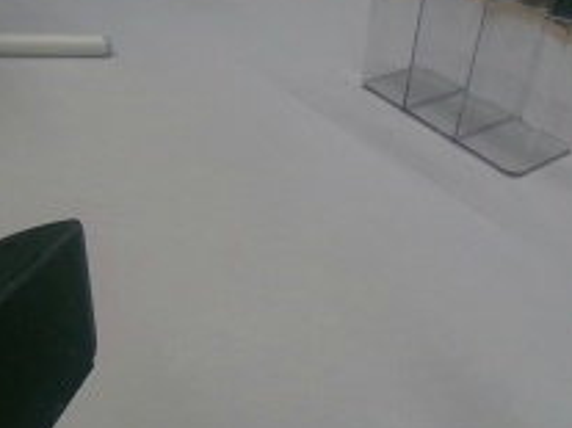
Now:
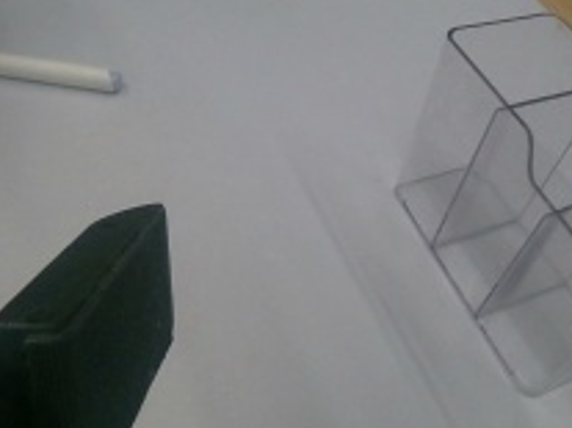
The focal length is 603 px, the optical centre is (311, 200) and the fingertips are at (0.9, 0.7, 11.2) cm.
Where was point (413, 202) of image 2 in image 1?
[379, 88]
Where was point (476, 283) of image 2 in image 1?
[447, 123]
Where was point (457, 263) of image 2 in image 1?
[428, 115]
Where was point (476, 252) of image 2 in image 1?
[441, 108]
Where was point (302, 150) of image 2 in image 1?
[277, 73]
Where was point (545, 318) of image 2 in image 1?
[510, 135]
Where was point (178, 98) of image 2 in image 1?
[161, 55]
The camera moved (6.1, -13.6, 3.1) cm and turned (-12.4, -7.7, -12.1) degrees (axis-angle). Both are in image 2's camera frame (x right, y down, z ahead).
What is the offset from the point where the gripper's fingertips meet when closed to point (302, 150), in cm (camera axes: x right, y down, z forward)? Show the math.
Same point in image 1: (277, 73)
Lens distortion: small
Corrected for the turn = (277, 73) rotated by (12.4, 7.7, 12.1) degrees = (403, -68)
Disparity in y = -68 - 150 = -218 px
Pixels from centre = -68 - 200 = -268 px
Depth = (focal length * move down - pixels from centre * move ahead) / disparity = (603 * (-13.6) - (-268) * 3.1) / (-218) = (-8200.8 - (-830.8)) / (-218) = -7370 / (-218) = 33.8 cm
Right of the camera = (x - centre x) * depth / focal length = (302 - 311) * 33.8 / 603 = -0.5 cm
Down from the camera = (y - centre y) * depth / focal length = (150 - 200) * 33.8 / 603 = -2.8 cm
Offset = (right, down, depth) - fingertips = (-0.5, -2.8, 33.8) - (0.9, 0.7, 11.2) = (-1.4, -3.5, 22.6) cm
Would the fingertips close on that exact spot? no
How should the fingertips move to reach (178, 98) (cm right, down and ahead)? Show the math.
Same point in image 1: (161, 55)
Lens distortion: small
Corrected for the turn = (161, 55) rotated by (12.4, 7.7, 12.1) degrees = (285, -110)
Disparity in y = -110 - 98 = -208 px
Pixels from centre = -110 - 200 = -310 px
Depth = (focal length * move down - pixels from centre * move ahead) / disparity = (603 * (-13.6) - (-310) * 3.1) / (-208) = (-8200.8 - (-961)) / (-208) = -7239.8 / (-208) = 34.8 cm
Right of the camera = (x - centre x) * depth / focal length = (178 - 311) * 34.8 / 603 = -7.7 cm
Down from the camera = (y - centre y) * depth / focal length = (98 - 200) * 34.8 / 603 = -5.9 cm
Offset = (right, down, depth) - fingertips = (-7.7, -5.9, 34.8) - (0.9, 0.7, 11.2) = (-8.6, -6.6, 23.6) cm
Would the fingertips close on that exact spot? no
